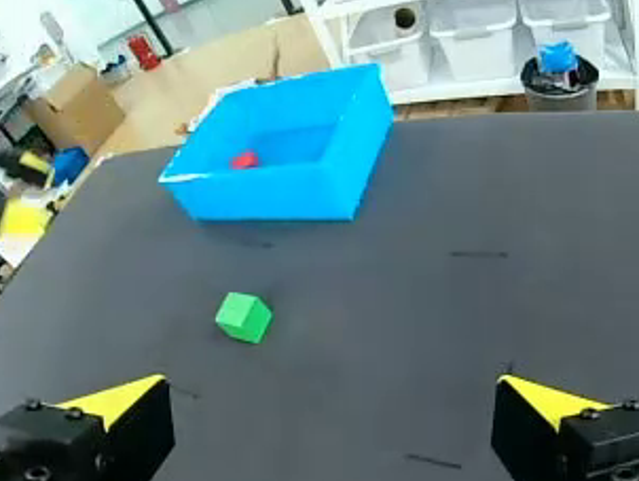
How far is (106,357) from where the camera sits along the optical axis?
0.434m

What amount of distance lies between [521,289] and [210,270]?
30.2cm

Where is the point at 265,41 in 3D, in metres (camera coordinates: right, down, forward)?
(-0.409, -1.438, 3.013)

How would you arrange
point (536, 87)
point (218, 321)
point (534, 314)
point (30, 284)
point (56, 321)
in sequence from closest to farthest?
point (534, 314) < point (218, 321) < point (56, 321) < point (30, 284) < point (536, 87)

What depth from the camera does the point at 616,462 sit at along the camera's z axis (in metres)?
0.062

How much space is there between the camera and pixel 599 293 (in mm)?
261

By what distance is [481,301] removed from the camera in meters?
0.301

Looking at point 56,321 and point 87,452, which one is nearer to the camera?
point 87,452

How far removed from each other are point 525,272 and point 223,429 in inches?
10.15

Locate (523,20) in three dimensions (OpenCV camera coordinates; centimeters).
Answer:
(66.2, -72.6, 123.4)

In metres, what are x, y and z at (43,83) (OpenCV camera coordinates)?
(-2.198, -1.203, 2.886)

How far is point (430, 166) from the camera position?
1.365 ft

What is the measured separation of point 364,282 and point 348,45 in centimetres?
146.5

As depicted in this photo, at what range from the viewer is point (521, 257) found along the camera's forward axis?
309mm

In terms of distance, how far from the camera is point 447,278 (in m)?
0.328

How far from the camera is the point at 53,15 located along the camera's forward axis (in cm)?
390.9

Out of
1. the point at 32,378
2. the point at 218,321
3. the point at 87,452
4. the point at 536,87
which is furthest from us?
the point at 536,87

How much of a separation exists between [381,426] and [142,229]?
42.7 cm

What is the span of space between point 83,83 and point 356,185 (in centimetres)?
333.9

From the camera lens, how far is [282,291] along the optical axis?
393mm

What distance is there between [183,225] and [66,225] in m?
0.330

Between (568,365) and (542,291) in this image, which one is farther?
(542,291)

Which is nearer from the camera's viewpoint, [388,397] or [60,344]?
[388,397]
